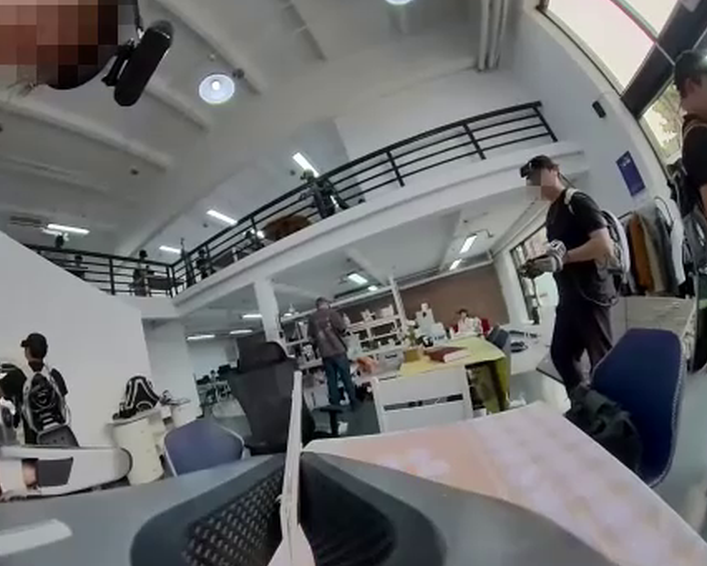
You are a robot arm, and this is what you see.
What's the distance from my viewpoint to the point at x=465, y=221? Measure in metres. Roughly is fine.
The camera is separated from the point at x=465, y=221 by 4.6 meters.
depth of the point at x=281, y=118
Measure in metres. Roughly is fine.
The point at x=281, y=118 lies at roughly 4.5 meters from the camera.
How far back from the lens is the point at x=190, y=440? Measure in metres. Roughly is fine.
In camera coordinates, the point at x=190, y=440 has a depth of 0.8 meters.
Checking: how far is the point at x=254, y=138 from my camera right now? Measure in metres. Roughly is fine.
Seen from the camera, the point at x=254, y=138 lies at a depth of 4.6 meters.
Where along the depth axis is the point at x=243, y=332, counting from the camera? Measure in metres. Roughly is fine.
The point at x=243, y=332 appears at a camera distance of 6.8 meters.
